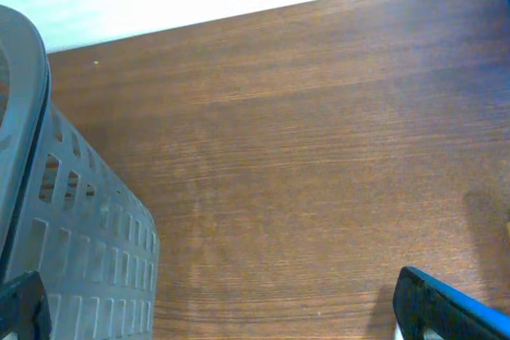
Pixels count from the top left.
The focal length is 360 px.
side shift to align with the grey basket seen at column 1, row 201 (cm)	left 8.8
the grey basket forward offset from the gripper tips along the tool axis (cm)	4.9
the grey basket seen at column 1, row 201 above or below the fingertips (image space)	above
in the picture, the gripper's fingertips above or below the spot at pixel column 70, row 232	below
